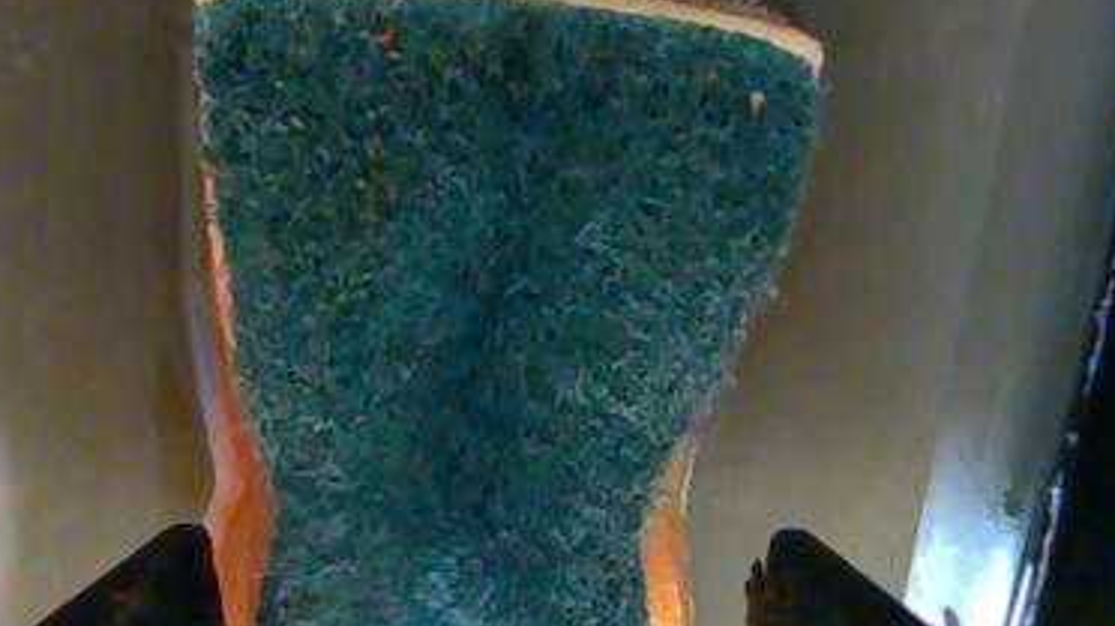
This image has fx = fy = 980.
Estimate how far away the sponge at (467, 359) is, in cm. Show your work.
Actual size ≈ 4.6 cm
Edges: (214, 359), (735, 359)
Apparent size = 735 - 214 = 521 px
Depth = focal length × actual size / apparent size = 980 × 4.6 / 521 = 8.7 cm
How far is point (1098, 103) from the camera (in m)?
0.105
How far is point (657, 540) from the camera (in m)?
0.088
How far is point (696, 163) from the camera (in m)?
0.081
